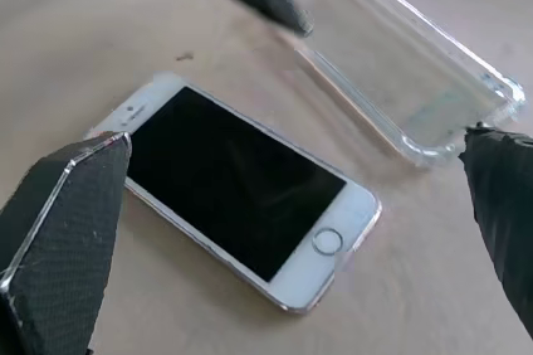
Q: Does the width of the white smartphone located at [277, 214] exceed 3 cm?
A: Yes.
Q: Which is closest to the camera between the case located at [397, 72] and the white smartphone located at [277, 214]?
A: I'd say the white smartphone.
Q: Roughly how far is the case located at [397, 72] from the white smartphone located at [277, 214] in the actual scene?
A: Estimated: 9.7 cm.
